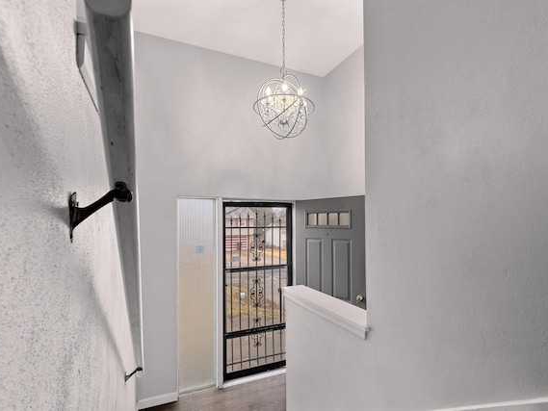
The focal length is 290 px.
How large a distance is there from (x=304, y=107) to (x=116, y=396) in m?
2.33

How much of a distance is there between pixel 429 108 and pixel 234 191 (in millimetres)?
2332

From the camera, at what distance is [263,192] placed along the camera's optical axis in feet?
10.9

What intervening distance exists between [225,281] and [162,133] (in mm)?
1666

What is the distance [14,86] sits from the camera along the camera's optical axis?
274 mm

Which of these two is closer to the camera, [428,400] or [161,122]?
[428,400]

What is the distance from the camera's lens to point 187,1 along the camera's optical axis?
2420 mm

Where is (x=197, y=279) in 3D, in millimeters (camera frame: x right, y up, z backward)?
(-788, -770, -3062)

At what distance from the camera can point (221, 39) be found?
9.66 feet

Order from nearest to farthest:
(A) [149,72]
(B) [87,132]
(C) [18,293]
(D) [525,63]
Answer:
(C) [18,293]
(B) [87,132]
(D) [525,63]
(A) [149,72]

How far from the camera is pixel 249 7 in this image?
2508mm

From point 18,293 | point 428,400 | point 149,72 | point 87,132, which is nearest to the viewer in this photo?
point 18,293

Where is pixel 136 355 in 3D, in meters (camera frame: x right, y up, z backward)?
(-0.63, -0.69, -1.36)

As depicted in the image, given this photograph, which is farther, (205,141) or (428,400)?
(205,141)

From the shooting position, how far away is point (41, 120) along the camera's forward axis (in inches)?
13.6

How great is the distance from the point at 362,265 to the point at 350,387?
4.65ft

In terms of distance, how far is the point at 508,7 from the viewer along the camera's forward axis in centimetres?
80

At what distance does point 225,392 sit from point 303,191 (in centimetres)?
231

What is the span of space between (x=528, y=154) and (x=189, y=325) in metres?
3.04

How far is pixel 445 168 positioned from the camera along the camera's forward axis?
0.99 meters

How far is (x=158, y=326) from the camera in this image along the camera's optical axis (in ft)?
9.16

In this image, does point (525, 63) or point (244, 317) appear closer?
point (525, 63)

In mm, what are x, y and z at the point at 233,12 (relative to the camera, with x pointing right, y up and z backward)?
(-350, 1685, -2560)
